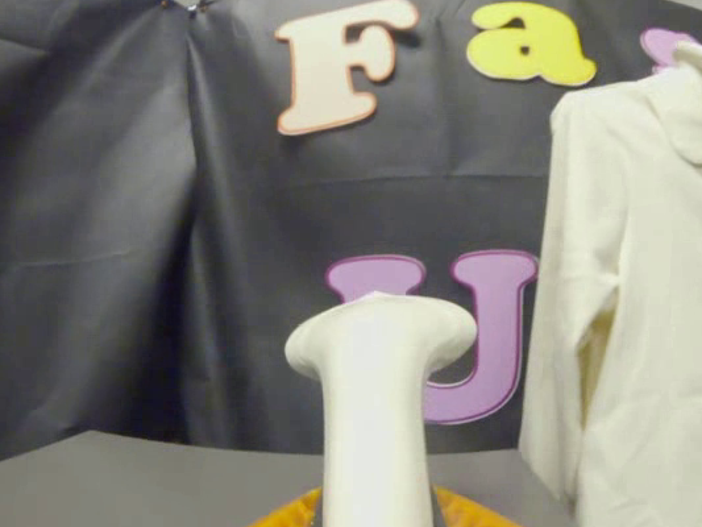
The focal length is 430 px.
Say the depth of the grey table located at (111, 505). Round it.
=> 24cm, roughly.
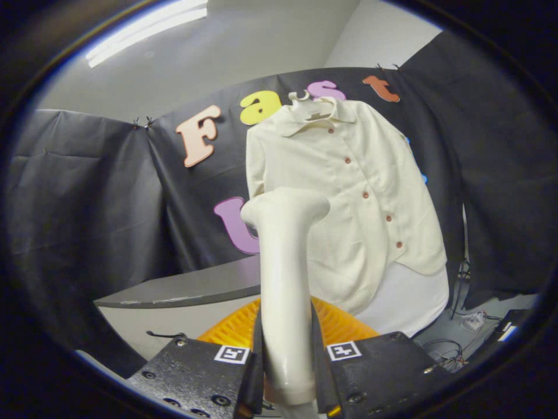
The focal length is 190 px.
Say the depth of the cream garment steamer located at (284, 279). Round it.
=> 12cm, roughly.
